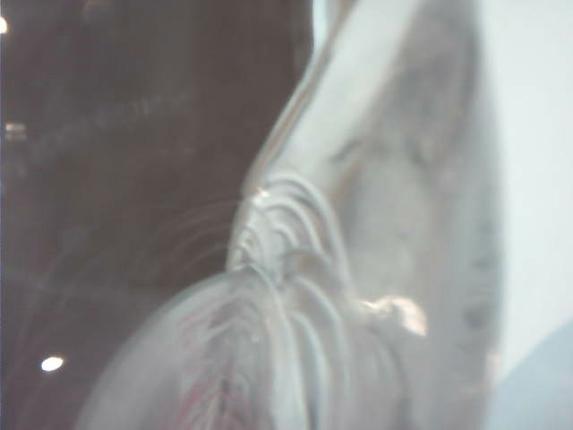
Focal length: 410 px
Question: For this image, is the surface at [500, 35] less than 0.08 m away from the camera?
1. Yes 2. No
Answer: 2

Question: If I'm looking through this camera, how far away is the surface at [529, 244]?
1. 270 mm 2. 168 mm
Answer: 2

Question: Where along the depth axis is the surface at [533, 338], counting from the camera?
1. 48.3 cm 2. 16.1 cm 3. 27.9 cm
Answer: 2

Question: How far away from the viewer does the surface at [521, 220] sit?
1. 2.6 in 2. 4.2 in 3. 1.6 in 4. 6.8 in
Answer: 4

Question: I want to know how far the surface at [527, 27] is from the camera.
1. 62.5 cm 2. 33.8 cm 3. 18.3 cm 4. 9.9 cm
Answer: 3

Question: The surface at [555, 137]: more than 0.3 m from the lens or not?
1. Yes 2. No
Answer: 2

